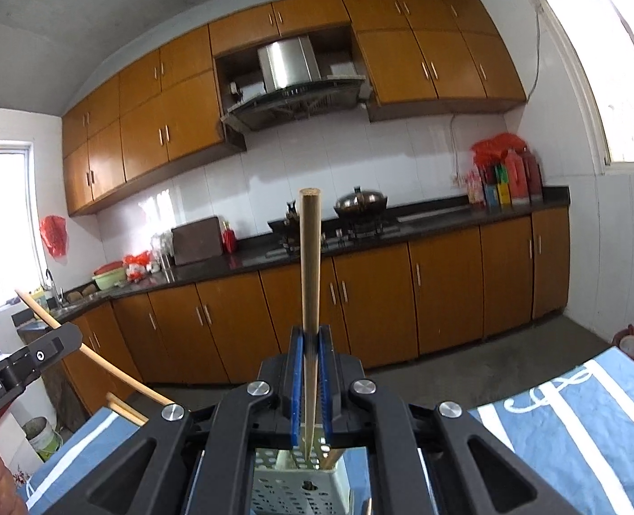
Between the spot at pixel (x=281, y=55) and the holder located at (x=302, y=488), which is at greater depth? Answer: The spot at pixel (x=281, y=55).
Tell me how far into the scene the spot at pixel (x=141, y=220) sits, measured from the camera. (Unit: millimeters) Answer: 2020 mm.
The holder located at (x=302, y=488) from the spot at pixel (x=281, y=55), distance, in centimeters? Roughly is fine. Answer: 194 cm.
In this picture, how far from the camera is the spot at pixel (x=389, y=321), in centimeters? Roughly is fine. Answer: 142 cm.
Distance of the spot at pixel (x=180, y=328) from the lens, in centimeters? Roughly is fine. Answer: 151 cm.
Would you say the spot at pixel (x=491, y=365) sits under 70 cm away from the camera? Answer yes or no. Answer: No.
